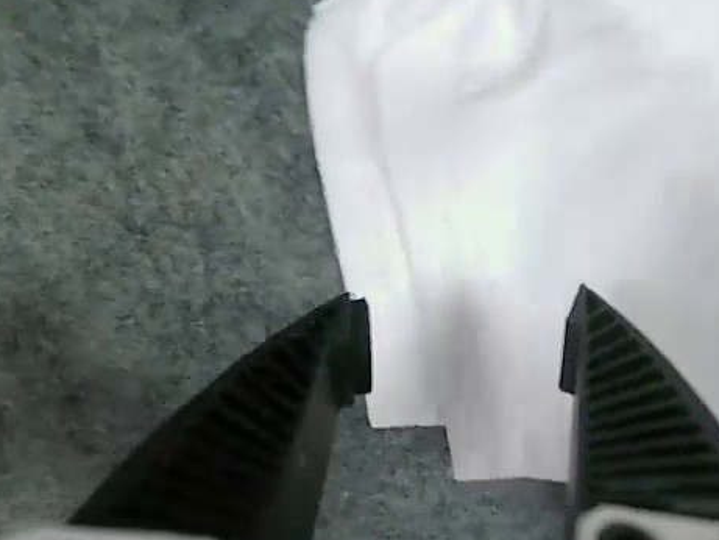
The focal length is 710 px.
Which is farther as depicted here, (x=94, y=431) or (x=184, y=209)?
(x=94, y=431)

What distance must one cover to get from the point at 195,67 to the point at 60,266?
0.198ft

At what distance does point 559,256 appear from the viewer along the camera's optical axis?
0.533 ft

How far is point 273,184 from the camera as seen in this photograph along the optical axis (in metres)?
0.159

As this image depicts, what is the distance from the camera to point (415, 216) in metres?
0.161

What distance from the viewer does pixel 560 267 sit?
0.538 feet

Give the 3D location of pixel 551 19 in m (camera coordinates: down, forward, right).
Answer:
(-0.050, 0.137, 0.038)

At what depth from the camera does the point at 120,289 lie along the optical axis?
175mm

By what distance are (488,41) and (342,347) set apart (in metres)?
0.068

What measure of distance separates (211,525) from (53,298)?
110 millimetres

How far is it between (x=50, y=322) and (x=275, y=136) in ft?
0.247

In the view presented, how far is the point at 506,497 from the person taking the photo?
20.6 cm

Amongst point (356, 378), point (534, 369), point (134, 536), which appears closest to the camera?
point (134, 536)

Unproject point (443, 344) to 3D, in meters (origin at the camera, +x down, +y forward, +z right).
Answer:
(0.019, 0.178, 0.021)

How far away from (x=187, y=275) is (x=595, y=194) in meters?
0.097

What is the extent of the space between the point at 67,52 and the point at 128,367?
0.080 m

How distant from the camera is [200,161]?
157 mm

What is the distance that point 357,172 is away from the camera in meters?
0.157

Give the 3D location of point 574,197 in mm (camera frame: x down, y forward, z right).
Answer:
(-16, 155, 48)

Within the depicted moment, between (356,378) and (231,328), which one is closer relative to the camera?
(356,378)

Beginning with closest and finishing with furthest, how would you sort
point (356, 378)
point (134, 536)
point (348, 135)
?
point (134, 536)
point (356, 378)
point (348, 135)

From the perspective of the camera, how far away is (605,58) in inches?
5.51
